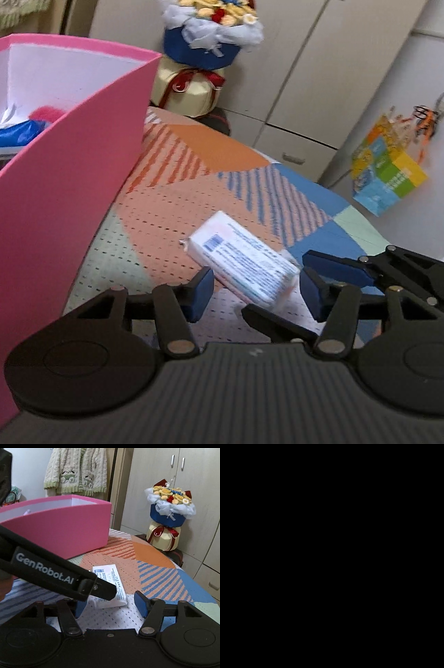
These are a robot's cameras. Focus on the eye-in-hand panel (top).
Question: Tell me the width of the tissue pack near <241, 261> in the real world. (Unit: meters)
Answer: Around 0.043 meters across.

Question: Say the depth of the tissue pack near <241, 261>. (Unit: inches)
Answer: Estimated at 7.0 inches.

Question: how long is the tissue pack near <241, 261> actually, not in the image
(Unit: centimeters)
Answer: Around 8.0 centimeters, longest side.

